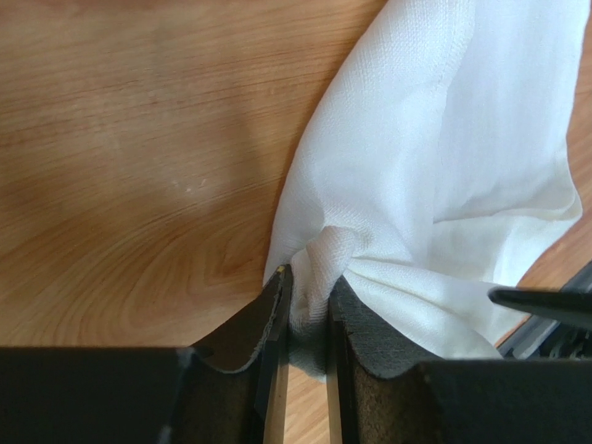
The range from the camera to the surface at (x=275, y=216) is 151 mm.
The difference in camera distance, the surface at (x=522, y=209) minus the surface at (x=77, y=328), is 141 mm.
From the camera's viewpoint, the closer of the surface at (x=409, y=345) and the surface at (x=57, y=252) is the surface at (x=409, y=345).
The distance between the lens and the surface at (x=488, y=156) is 231 mm.
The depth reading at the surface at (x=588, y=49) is 278 mm.
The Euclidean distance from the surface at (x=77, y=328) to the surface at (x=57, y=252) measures 25 mm.
